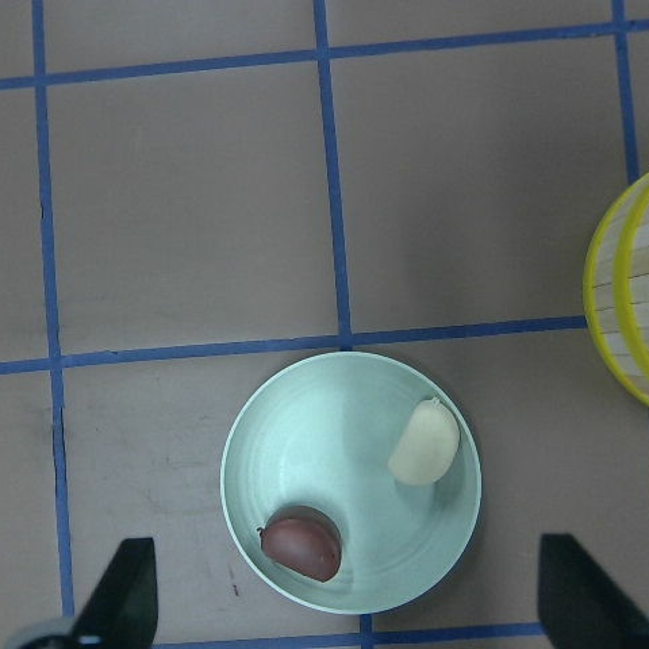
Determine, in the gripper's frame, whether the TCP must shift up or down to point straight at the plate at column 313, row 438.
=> In gripper coordinates, pointing straight at the plate at column 313, row 438 requires the gripper to move down.
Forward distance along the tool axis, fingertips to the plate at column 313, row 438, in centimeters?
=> The remaining forward travel before the fingers are even with the plate at column 313, row 438 is 34.2 centimeters.
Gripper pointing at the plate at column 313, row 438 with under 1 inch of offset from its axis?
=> no
